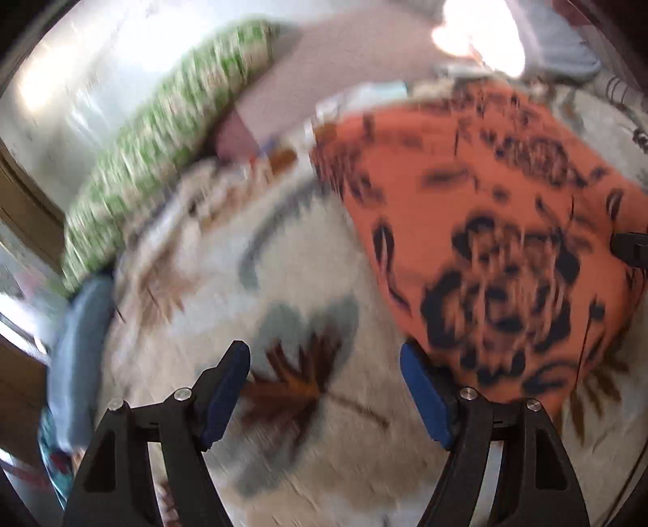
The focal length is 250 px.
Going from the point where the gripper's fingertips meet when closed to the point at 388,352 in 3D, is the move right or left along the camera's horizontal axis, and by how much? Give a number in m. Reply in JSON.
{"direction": "right", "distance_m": 0.039}

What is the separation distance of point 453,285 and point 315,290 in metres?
0.11

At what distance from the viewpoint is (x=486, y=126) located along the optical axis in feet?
0.47

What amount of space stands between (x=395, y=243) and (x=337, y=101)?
0.32 m

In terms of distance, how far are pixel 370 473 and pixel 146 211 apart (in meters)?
0.51

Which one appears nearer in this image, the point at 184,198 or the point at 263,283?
the point at 263,283

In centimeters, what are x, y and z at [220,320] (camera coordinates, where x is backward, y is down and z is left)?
(-20.9, 3.8, 9.3)

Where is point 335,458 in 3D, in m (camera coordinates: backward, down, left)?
(-0.114, 0.101, -0.007)

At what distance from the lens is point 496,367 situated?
0.251 feet

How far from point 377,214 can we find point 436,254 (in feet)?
0.14

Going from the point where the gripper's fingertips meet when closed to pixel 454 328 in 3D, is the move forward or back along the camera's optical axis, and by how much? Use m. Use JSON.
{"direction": "back", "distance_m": 0.038}

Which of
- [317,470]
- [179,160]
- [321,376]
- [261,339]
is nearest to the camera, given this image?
[317,470]

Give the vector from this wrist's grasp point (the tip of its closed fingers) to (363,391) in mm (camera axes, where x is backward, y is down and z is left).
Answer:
(-2, 30, -23)

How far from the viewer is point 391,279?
4.64 inches

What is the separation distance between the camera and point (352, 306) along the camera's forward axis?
6.55 inches

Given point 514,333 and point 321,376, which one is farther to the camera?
point 321,376

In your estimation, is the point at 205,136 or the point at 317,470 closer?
the point at 317,470

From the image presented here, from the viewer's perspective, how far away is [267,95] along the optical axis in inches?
12.82

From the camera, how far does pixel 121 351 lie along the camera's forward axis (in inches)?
9.80

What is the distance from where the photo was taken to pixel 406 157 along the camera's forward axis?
0.14 meters

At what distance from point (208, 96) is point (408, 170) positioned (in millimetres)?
343

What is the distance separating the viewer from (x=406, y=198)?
4.76 inches

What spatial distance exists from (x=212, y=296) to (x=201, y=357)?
64mm

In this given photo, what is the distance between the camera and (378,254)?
0.411ft

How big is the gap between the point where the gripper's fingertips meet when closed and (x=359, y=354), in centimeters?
3.0

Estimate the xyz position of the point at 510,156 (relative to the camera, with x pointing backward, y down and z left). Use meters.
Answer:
(-0.117, -0.083, -0.127)

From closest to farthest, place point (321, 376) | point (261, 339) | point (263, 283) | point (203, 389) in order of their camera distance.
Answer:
point (203, 389) < point (321, 376) < point (261, 339) < point (263, 283)
